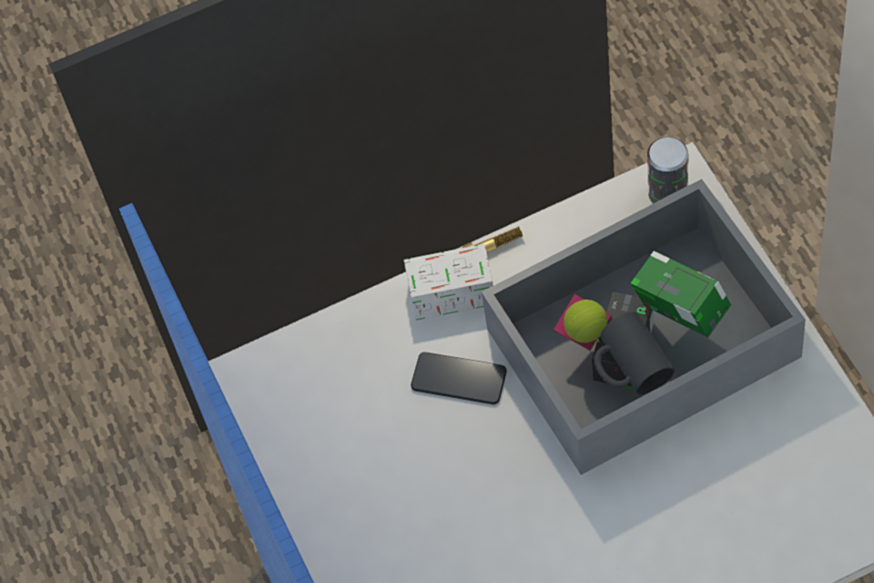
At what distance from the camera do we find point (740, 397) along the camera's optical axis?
3471 millimetres

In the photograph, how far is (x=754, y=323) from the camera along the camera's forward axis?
11.584 ft

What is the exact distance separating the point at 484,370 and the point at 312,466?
1.023 feet

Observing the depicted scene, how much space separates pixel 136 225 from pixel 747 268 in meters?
0.971

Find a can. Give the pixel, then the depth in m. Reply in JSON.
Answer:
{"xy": [666, 168], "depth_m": 3.553}

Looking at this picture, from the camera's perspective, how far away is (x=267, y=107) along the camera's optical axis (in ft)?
12.138

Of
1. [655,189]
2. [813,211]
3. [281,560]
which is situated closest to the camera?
[281,560]

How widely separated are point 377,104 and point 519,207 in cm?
56.1

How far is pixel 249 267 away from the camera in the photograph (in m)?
4.054

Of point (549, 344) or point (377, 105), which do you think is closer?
point (549, 344)

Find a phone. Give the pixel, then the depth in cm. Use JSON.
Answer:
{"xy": [459, 378], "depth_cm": 352.5}

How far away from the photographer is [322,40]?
3625mm

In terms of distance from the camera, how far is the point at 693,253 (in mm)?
3606

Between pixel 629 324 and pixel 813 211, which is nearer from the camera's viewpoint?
pixel 629 324

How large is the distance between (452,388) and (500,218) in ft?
2.764

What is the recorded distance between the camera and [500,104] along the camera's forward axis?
157.24 inches

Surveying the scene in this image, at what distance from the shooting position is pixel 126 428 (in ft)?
14.649

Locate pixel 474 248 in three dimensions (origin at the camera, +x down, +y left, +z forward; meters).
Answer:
(-0.069, -0.060, 3.566)

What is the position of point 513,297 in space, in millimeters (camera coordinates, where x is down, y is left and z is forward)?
(9, -121, 3507)
